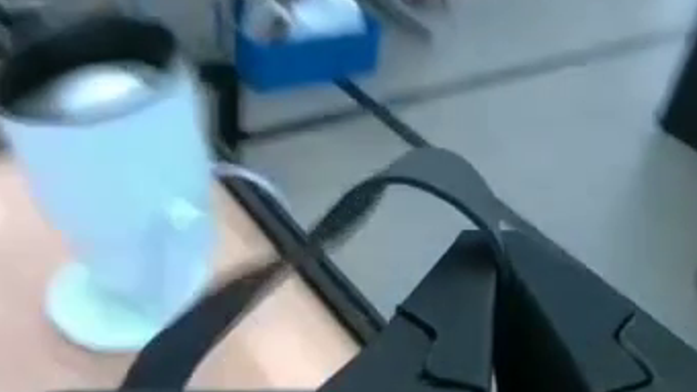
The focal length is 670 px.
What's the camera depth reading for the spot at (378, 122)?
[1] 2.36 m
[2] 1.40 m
[1]

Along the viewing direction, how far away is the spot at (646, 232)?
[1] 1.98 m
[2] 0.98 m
[1]

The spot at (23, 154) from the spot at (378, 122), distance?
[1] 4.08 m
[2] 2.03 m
[2]

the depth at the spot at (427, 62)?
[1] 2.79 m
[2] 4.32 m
[1]

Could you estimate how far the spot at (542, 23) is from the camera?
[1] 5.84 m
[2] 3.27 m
[2]

